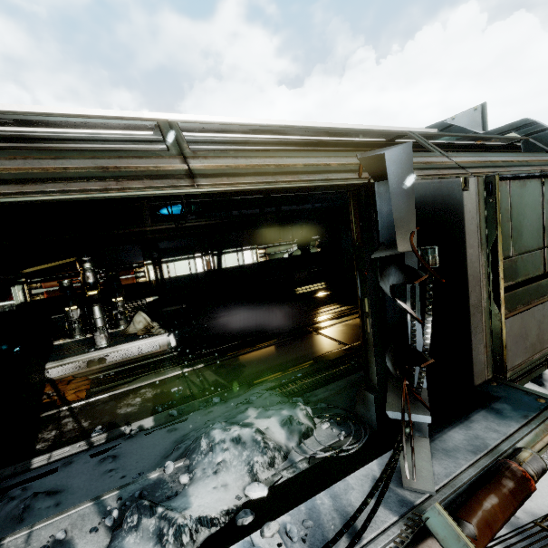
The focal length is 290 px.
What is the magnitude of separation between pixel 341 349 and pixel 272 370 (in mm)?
1668

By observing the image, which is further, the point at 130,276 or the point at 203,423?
the point at 130,276

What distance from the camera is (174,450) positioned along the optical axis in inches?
143

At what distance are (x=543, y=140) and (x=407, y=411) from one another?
6.83 metres

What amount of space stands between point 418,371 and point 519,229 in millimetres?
2798

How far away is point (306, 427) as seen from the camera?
10.9 ft

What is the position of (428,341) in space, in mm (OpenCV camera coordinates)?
(1184, 518, 2223)

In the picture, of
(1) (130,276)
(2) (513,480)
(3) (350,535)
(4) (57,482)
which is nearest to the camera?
(3) (350,535)

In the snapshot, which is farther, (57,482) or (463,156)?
(463,156)

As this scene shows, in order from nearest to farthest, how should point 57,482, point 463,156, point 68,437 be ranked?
point 57,482 → point 463,156 → point 68,437

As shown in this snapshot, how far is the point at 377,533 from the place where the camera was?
2.19 meters

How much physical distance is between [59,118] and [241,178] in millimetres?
1691

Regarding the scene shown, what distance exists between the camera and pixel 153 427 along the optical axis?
15.1 ft

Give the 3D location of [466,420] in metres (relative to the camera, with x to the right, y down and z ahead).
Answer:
(2.13, 1.63, 3.24)

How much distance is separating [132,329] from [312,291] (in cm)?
622

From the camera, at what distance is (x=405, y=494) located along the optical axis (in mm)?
2476

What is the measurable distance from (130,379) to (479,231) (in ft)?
23.4

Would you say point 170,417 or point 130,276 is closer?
point 170,417

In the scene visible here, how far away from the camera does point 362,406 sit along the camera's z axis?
3.44m

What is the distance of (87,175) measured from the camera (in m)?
2.08

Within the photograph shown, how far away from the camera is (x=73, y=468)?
391 centimetres

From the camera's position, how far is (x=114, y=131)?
3074mm

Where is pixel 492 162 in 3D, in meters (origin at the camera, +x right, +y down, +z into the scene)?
(3.26, -1.67, 4.31)
